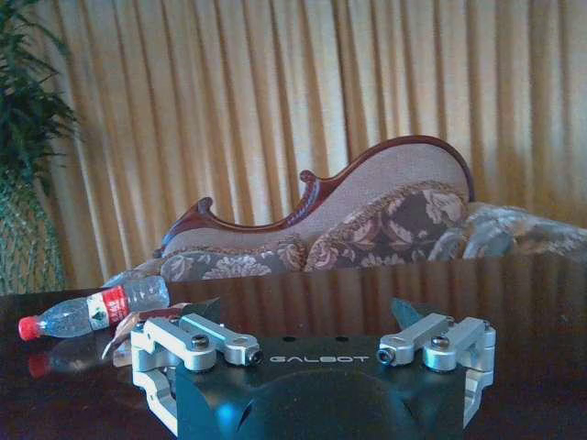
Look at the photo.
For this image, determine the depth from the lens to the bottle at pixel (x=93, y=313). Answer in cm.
about 53.1cm

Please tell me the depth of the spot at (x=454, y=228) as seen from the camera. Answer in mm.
about 1454mm

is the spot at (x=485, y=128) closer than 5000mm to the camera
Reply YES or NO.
YES

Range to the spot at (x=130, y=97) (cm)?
about 242.5cm

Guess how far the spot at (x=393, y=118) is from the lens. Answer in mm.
about 2303mm

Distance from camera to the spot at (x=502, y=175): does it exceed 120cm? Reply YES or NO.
YES

